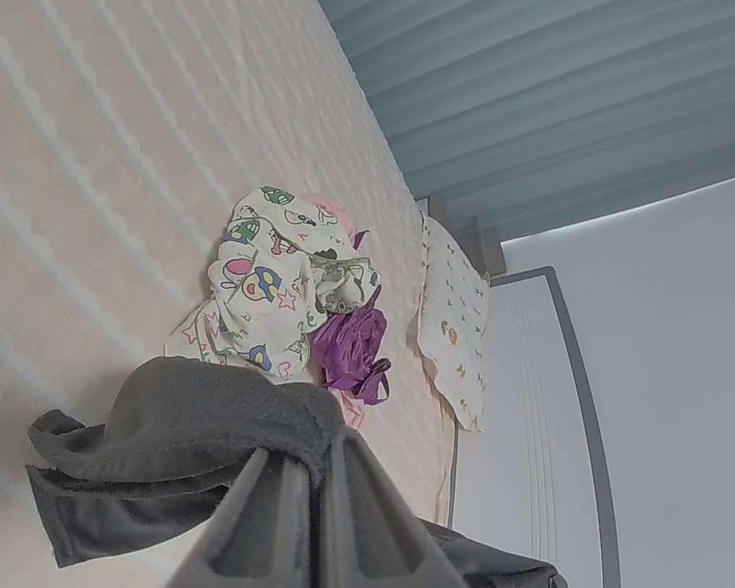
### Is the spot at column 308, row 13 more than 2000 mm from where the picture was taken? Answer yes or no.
no

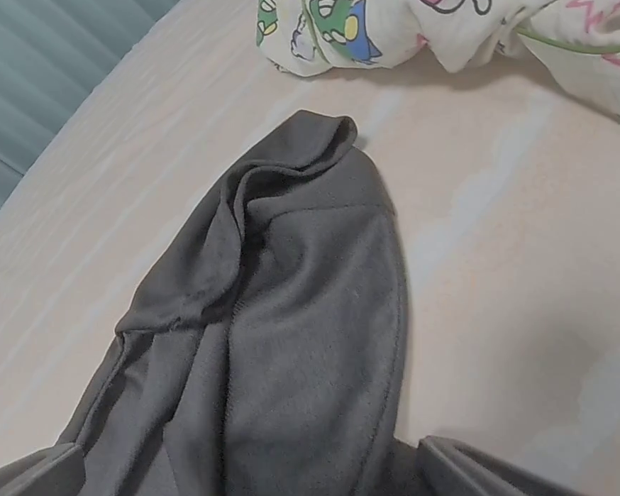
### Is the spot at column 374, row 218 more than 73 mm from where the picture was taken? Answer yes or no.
yes

